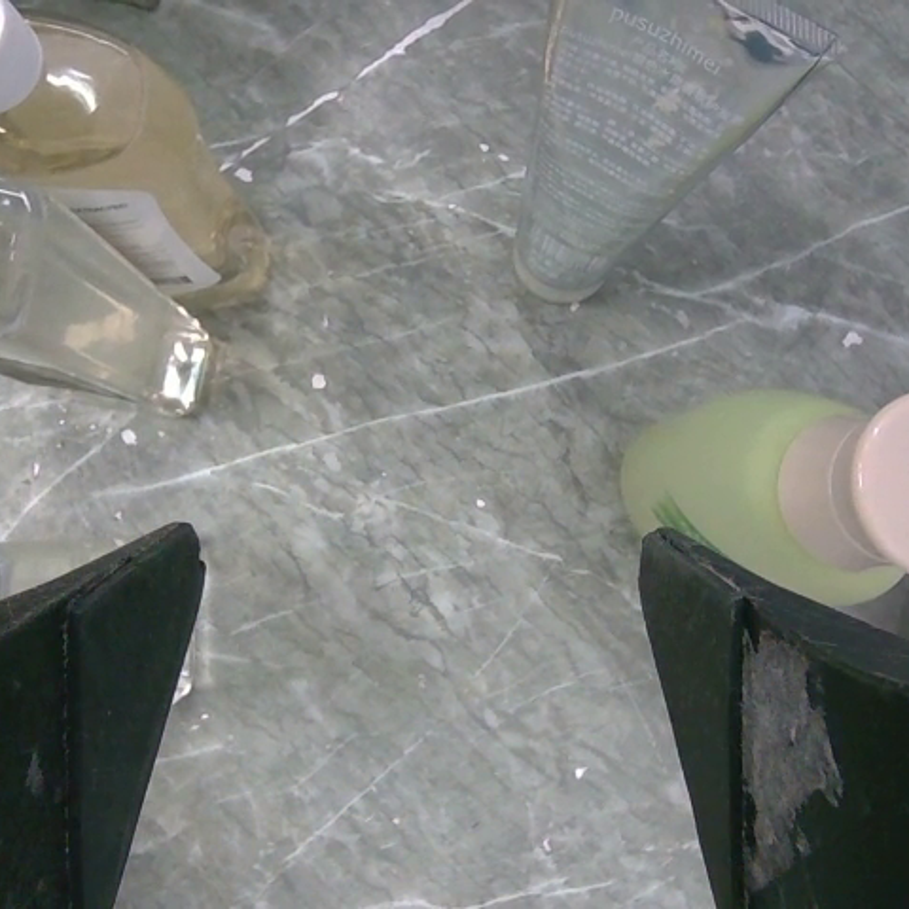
[request] Robot, how far are your fingertips from the translucent grey tube?
a. 0.150 m b. 0.096 m
[reply] a
[request] In gripper-forward terms, how far away is the cream bottle at (44, 103) from the tips?
a. 0.127 m b. 0.321 m c. 0.202 m
[reply] a
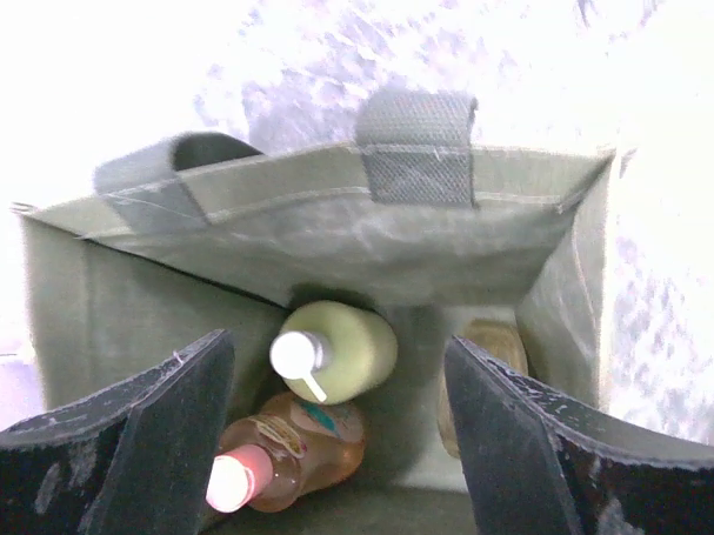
[request] Robot, how far are your fingertips from the yellow-green bottle at (334, 349)?
a. 0.180 m b. 0.085 m
[reply] a
[request] In gripper-forward terms, how far away is the orange translucent bottle at (294, 449) from the tips?
a. 0.051 m b. 0.026 m c. 0.100 m
[reply] b
